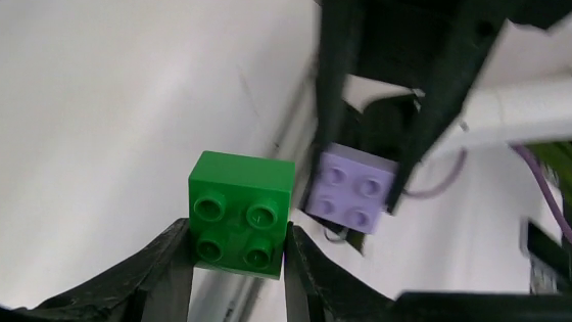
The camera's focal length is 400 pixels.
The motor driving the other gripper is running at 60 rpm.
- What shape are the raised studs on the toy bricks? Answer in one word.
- Round
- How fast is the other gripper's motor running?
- 60 rpm
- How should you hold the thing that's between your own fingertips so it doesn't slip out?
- Firmly, by its flat sides.
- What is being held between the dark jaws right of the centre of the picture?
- It is a light purple toy building brick with round studs.
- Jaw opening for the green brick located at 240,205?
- 3.2 cm.
